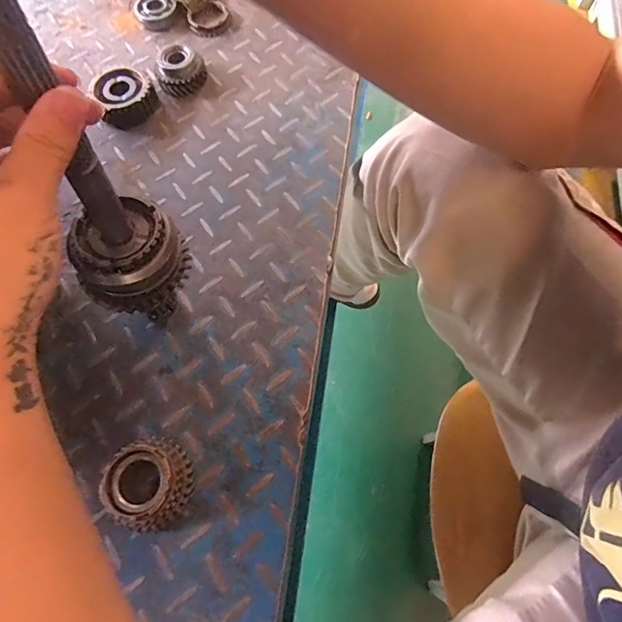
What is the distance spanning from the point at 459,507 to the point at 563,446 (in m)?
0.178

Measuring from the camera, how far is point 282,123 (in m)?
0.475

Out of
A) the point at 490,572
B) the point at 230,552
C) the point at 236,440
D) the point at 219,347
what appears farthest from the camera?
the point at 490,572

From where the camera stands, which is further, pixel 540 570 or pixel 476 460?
pixel 476 460

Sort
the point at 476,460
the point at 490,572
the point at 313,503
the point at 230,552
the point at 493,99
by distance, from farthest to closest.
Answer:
the point at 313,503 > the point at 476,460 > the point at 490,572 > the point at 230,552 > the point at 493,99

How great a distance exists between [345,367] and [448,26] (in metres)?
0.862

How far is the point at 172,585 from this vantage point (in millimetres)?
298

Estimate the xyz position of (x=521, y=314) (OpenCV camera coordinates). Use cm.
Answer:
(18.9, 0.3, 38.9)

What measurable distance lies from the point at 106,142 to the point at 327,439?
0.739 meters

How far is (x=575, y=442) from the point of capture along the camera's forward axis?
42.9 cm

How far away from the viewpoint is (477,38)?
236 millimetres

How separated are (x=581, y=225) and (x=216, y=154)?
352 mm

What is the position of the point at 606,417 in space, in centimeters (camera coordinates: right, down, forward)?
(28.7, 10.3, 41.9)

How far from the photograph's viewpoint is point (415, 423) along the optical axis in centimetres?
101.8

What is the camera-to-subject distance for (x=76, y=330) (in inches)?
14.95

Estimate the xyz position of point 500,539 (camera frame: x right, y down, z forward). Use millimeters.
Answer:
(232, 280, 529)

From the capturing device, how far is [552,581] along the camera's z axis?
0.367 meters

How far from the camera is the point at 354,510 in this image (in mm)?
935

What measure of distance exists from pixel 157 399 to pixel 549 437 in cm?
38.6

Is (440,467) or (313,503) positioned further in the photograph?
(313,503)

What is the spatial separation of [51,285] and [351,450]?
88.3 centimetres

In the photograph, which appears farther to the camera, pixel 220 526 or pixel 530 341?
pixel 530 341

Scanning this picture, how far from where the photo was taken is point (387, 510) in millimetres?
957
